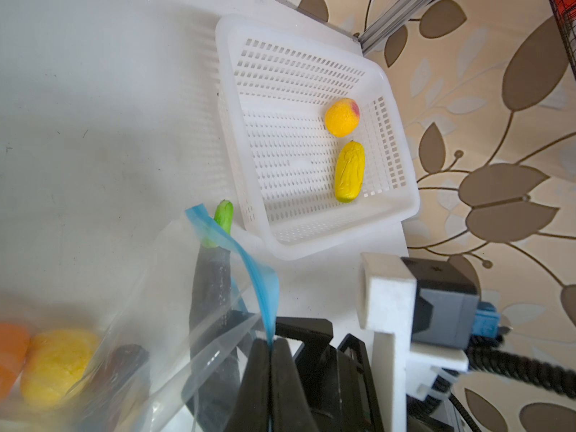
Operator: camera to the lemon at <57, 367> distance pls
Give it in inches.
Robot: Roughly 7.3 inches.
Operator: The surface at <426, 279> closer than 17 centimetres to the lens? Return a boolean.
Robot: True
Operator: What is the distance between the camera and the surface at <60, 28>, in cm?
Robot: Roughly 24.8 centimetres.
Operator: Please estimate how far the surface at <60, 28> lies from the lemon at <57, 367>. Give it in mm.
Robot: Roughly 324 millimetres.
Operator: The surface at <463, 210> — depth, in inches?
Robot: Roughly 22.5 inches.
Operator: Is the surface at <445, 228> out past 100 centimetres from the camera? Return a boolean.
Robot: False
